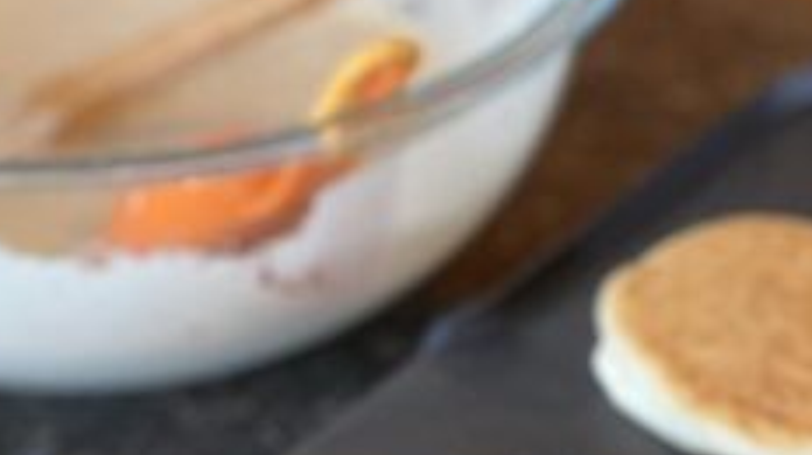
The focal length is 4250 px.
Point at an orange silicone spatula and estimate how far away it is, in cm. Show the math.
Position in the image: (264, 187)
Edge pixels: (120, 250), (418, 64)
Size in pixels = √((418 − 120)² + (250 − 64)²) = 351 px
True size ≈ 8.8 cm
Distance from the camera = focal length × true size ÷ size in pixels = 4250 × 8.8 ÷ 351 = 106.6 cm
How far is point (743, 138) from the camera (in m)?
1.189
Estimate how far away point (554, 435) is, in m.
1.079
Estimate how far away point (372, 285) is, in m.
1.122
